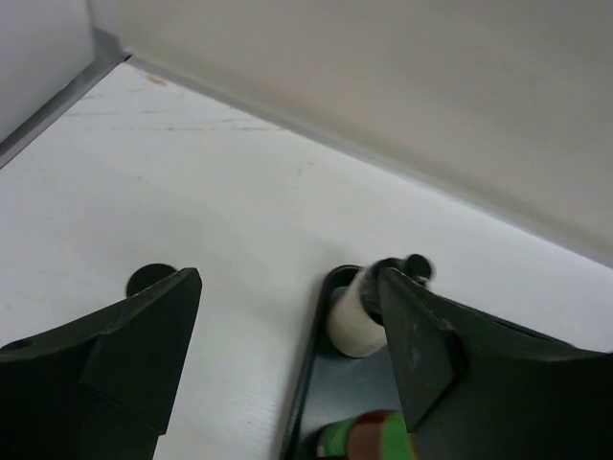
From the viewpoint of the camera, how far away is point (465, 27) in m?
0.395

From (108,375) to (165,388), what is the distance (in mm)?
36

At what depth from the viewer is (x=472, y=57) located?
0.415 m

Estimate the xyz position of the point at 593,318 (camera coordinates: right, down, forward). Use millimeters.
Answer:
(398, 113, 500)

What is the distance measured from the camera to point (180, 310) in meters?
0.127

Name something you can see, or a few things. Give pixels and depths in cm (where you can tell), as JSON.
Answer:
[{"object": "red-green bottle", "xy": [373, 438], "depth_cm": 23.3}, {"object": "dark cap", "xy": [149, 278]}, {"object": "pale bottle", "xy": [353, 323], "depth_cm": 33.3}]

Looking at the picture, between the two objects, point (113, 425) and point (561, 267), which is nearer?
point (113, 425)

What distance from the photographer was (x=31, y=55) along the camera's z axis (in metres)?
0.461

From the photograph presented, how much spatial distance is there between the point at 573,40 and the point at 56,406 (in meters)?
0.499

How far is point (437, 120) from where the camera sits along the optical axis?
0.492 m

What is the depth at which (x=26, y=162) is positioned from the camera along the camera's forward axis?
0.402 m

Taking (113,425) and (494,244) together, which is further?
(494,244)

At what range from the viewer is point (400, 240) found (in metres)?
0.482

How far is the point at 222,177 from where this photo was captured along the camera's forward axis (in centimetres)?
45.9

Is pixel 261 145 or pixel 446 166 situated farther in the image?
pixel 446 166

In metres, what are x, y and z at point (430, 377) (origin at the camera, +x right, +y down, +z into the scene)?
(0.032, 0.035, 0.091)

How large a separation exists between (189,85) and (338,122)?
0.222 metres

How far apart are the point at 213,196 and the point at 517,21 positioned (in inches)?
14.65
